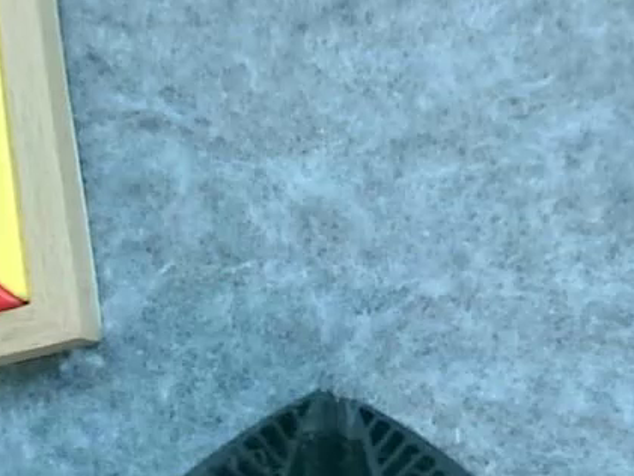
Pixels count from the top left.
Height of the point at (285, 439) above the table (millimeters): 24
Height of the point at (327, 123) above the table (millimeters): 0
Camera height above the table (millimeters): 138
